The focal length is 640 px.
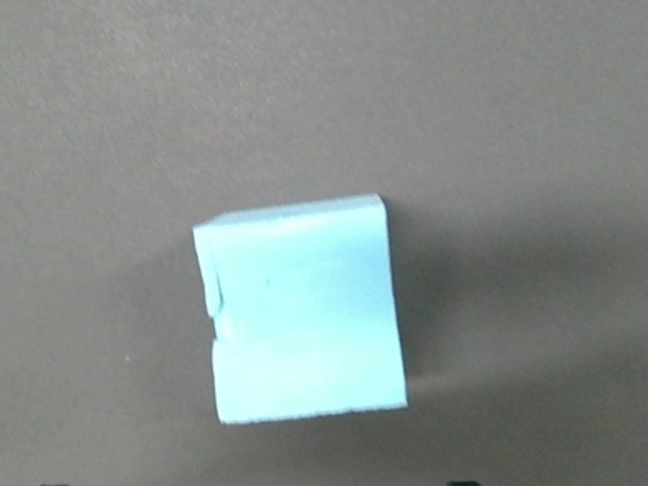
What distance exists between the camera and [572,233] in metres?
0.241

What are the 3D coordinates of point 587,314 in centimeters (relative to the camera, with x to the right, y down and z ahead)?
(10.0, 2.8, 24.5)

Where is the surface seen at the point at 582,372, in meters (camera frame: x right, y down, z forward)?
(0.100, 0.050, 0.247)

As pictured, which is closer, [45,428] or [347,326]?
[347,326]

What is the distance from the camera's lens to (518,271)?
0.244 meters

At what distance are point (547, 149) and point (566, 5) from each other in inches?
1.96

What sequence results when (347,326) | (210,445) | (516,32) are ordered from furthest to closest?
1. (210,445)
2. (516,32)
3. (347,326)

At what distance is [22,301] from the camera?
0.825 feet

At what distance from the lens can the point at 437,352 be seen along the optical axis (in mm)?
248

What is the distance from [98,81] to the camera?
24.0 centimetres

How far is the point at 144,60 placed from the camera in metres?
0.239

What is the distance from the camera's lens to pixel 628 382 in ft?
0.811

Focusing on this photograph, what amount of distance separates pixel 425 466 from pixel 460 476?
15 millimetres

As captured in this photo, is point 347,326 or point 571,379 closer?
point 347,326

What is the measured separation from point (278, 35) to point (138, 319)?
0.121 meters

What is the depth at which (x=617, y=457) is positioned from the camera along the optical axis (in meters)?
0.251

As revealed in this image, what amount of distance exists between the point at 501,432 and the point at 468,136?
0.116 metres

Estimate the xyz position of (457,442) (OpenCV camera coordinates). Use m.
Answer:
(0.053, 0.079, 0.252)

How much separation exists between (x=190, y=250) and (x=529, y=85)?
0.456 ft

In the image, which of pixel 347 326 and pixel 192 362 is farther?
pixel 192 362

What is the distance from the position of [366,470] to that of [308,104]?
0.145 m

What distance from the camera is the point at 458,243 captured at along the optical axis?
9.57 inches

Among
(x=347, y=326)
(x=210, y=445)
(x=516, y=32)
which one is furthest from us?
(x=210, y=445)
